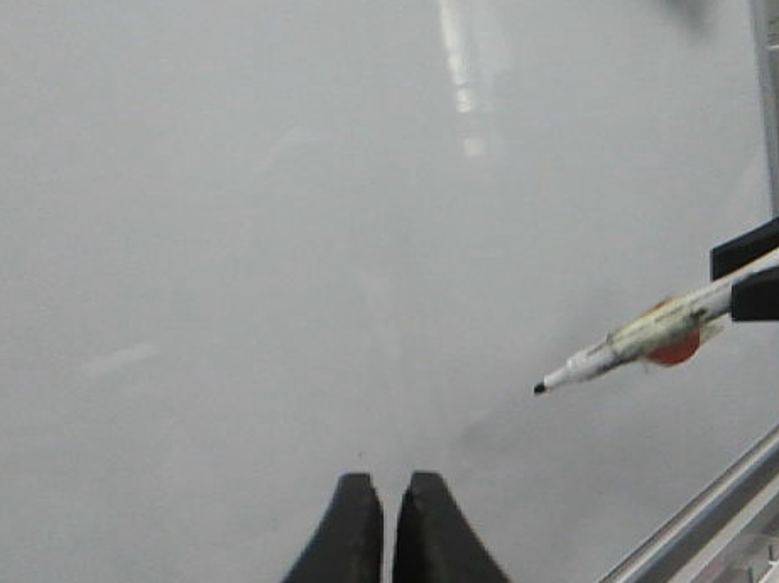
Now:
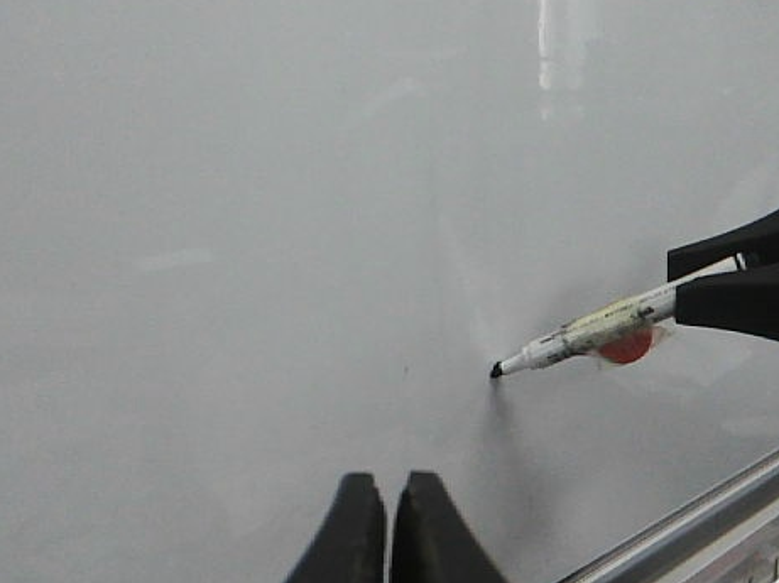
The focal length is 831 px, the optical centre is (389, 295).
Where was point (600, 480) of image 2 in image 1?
[572, 521]
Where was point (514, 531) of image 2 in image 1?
out of view
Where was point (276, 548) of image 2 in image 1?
out of view
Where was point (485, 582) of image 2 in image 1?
on the gripper
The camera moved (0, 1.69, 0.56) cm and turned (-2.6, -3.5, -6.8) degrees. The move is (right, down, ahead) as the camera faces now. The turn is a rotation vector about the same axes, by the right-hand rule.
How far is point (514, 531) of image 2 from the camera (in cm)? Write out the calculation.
Same point in image 1: out of view, so can't triangulate
Depth by eye ≈ 45.7 cm
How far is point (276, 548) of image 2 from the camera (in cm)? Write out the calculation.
Same point in image 1: out of view, so can't triangulate
Depth by eye ≈ 35.8 cm
